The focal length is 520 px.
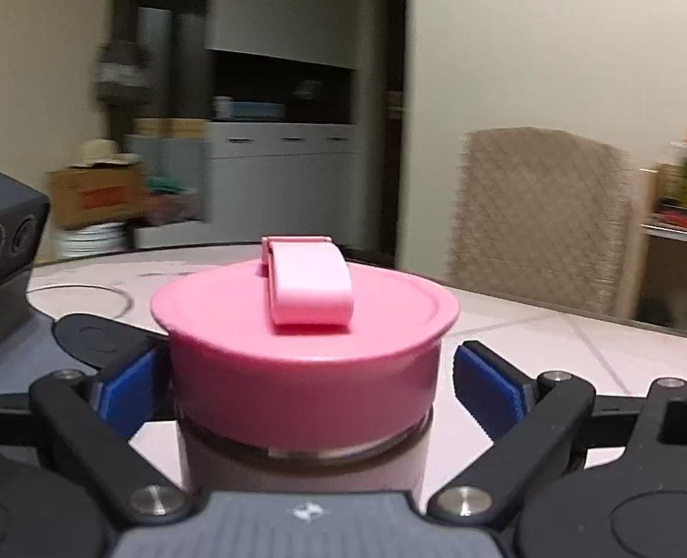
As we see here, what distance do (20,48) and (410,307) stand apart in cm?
245.2

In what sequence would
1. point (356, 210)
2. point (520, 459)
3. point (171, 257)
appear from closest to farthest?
point (520, 459), point (171, 257), point (356, 210)

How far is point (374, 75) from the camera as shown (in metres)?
3.17

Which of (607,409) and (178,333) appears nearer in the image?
(607,409)

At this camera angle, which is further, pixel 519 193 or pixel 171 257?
pixel 519 193

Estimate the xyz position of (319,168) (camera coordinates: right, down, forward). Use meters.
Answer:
(-0.142, -0.651, 3.056)

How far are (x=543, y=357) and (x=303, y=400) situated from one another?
38.8 centimetres

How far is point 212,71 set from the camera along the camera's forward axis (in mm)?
2453

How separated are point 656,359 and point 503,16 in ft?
3.72

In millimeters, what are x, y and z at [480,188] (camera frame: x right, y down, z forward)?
(334, -215, 1235)

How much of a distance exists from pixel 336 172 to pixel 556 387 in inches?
124.58

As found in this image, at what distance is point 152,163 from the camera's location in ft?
8.33

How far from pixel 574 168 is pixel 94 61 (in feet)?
7.15

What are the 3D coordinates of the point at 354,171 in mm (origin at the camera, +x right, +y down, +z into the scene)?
(72, -687, 3319)

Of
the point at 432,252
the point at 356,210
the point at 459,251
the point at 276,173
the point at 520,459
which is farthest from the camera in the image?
the point at 356,210

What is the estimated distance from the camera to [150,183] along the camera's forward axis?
2.39m

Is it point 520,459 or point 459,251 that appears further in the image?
point 459,251

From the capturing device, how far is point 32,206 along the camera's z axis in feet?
0.57

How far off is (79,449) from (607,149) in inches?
47.95

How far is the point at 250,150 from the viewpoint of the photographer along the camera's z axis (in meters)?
2.63

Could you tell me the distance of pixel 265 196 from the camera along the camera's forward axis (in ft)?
9.11

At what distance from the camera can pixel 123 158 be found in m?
2.19

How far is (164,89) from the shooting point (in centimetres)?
248.4
